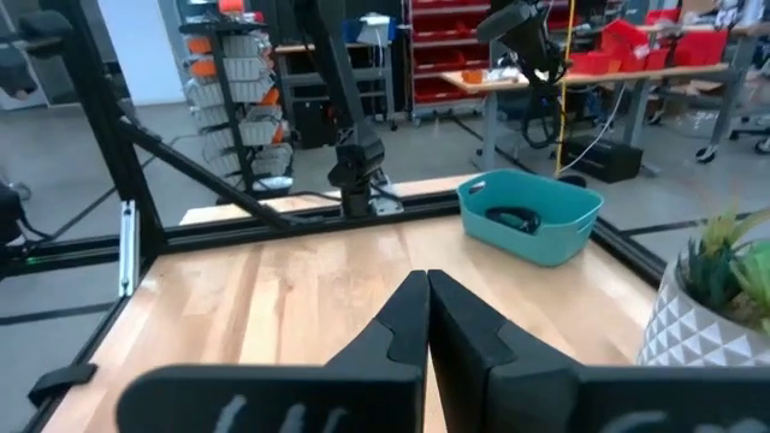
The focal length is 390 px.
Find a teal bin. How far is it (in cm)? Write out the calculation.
Location: (566, 203)
Edge pixels: (460, 197), (588, 234)
Size in the image = √((588 - 460)² + (234 - 197)²) = 133 px
True size ≈ 20.1 cm
Distance from the camera = focal length · true size / size in the image = 390 · 20.1 / 133 = 58.9 cm
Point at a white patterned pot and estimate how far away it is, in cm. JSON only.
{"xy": [693, 338], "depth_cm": 29.8}
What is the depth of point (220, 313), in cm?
51.3
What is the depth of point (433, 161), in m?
3.35
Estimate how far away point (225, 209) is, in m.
0.79
